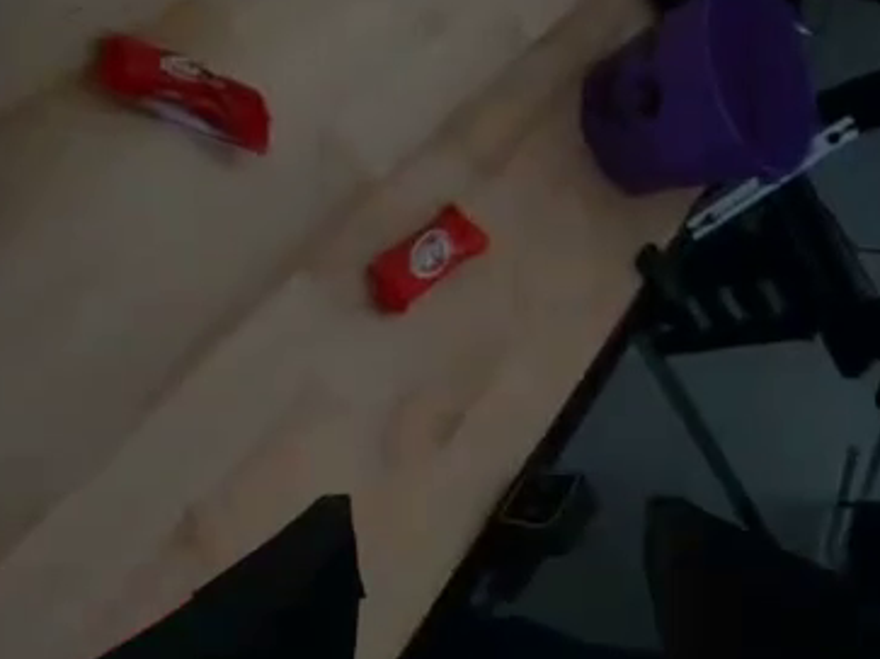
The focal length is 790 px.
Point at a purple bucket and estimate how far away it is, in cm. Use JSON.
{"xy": [699, 98], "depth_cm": 51.2}
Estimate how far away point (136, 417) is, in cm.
36.7
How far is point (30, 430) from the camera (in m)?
0.338
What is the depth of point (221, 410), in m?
0.393
